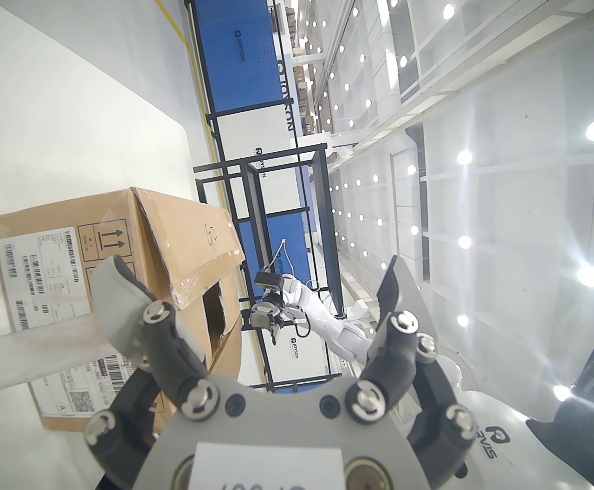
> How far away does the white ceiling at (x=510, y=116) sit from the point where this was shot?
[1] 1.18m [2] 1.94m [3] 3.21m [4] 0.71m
3
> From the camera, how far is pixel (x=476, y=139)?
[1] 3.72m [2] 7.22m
1
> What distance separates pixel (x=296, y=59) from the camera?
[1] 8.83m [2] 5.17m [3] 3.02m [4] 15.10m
2
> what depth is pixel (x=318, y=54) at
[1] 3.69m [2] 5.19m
2
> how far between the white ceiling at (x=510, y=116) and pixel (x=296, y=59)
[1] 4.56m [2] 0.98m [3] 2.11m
1
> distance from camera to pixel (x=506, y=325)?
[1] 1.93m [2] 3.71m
2
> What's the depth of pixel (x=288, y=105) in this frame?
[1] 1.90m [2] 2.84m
2
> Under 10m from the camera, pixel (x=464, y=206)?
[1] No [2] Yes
2
